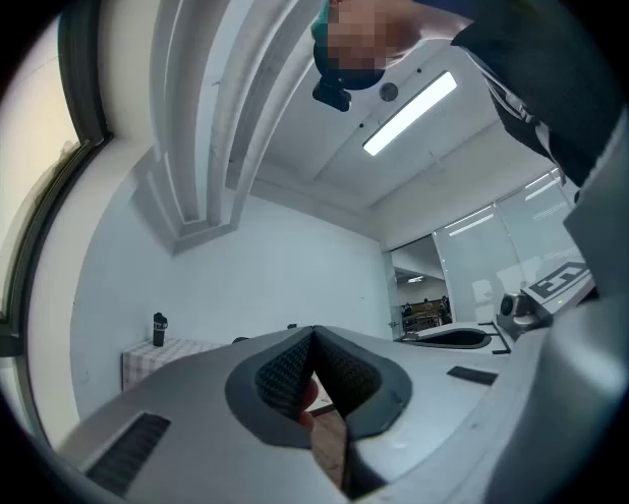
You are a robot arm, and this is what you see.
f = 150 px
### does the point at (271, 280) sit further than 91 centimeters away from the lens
yes

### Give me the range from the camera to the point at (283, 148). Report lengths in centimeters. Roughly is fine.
Depth: 201 centimeters.

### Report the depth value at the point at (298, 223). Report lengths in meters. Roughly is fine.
Around 2.05 meters.

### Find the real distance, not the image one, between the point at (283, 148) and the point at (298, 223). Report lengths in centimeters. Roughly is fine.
Approximately 120 centimeters.

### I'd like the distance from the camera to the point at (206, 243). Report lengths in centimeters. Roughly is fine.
The point at (206, 243) sits about 135 centimeters away.

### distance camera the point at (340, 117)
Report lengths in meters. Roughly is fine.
Approximately 1.56 meters.

